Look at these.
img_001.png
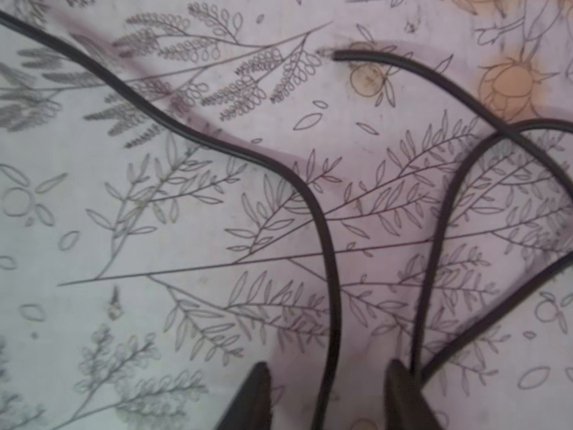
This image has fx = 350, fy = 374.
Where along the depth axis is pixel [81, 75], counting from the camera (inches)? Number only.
4.2
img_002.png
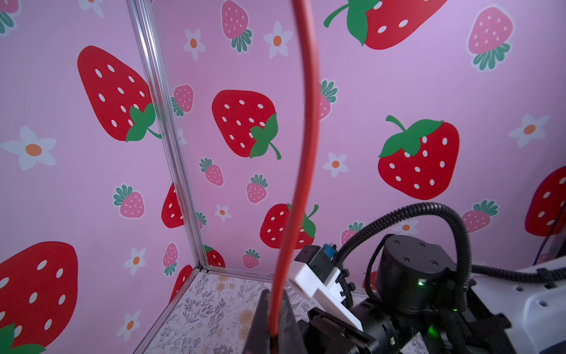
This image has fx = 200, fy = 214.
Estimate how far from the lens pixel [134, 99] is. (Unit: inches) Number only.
19.0
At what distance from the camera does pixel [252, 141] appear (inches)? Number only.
21.3
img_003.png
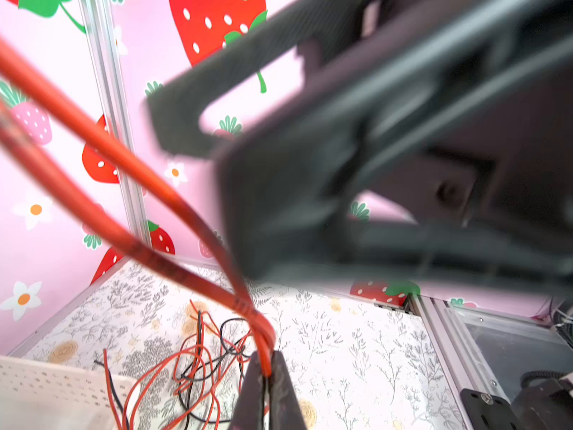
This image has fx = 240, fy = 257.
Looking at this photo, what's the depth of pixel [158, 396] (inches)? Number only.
13.2
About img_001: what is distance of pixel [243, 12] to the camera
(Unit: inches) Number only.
4.1
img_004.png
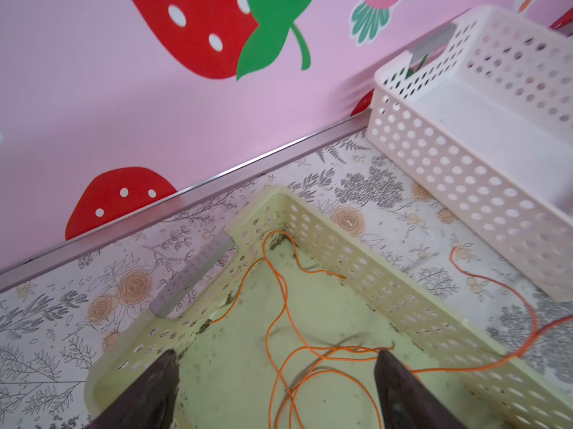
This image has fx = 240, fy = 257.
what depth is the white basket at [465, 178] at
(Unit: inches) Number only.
9.7
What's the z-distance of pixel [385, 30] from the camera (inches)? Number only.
11.9
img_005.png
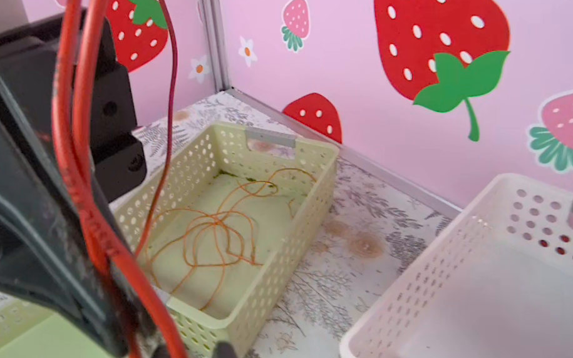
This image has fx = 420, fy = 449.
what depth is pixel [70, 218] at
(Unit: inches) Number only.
3.5
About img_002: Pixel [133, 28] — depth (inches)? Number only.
18.5
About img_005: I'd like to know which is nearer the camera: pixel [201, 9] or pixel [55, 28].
pixel [55, 28]
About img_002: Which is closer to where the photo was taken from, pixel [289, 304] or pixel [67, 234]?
pixel [289, 304]
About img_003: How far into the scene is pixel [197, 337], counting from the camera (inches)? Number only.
16.6
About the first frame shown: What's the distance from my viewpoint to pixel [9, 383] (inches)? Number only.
4.3
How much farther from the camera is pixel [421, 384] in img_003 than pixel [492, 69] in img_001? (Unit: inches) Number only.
12.5
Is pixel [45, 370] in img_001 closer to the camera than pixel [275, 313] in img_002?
No.
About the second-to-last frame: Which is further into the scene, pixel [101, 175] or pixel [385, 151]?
pixel [385, 151]
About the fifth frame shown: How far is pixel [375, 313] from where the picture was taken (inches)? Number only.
15.3
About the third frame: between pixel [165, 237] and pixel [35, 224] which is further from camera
pixel [165, 237]
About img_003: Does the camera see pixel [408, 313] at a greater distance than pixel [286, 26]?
Yes.
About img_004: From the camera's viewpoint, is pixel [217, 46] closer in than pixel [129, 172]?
Yes.
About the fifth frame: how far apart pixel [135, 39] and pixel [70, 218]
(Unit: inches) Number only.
31.5
